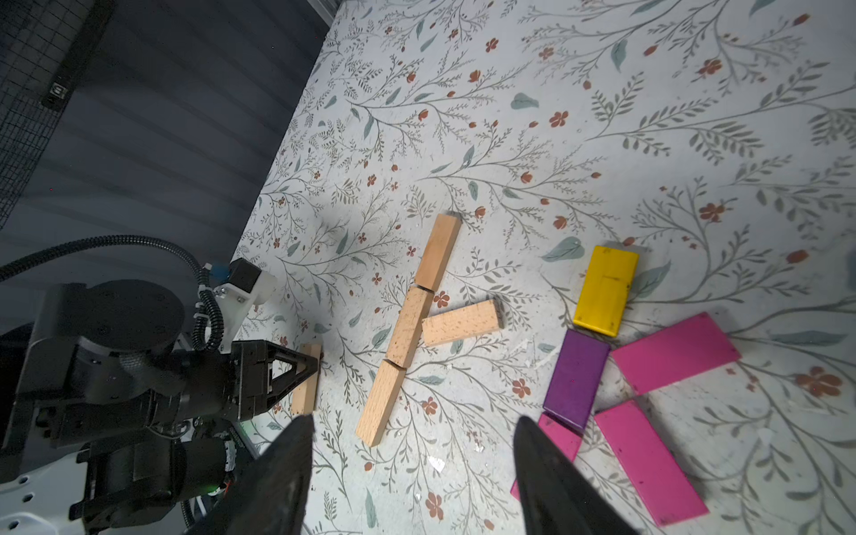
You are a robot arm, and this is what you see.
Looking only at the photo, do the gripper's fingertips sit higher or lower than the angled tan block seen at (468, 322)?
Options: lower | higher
lower
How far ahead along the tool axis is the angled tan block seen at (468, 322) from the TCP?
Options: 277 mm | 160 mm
160 mm
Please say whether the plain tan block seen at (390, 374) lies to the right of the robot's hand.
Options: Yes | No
No
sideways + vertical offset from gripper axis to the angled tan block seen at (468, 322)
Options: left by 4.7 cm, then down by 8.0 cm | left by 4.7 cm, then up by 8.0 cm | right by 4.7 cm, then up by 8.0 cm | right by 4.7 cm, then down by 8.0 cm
right by 4.7 cm, then down by 8.0 cm
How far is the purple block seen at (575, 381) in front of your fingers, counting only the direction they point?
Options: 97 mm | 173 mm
97 mm
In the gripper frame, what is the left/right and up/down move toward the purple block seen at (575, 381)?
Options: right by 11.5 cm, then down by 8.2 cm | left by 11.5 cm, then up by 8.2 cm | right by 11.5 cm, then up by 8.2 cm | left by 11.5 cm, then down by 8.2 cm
right by 11.5 cm, then down by 8.2 cm
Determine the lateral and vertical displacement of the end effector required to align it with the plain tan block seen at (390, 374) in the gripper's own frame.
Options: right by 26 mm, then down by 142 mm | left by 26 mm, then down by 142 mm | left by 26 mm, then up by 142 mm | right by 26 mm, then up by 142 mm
left by 26 mm, then down by 142 mm
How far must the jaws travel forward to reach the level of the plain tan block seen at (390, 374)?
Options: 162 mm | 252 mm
162 mm
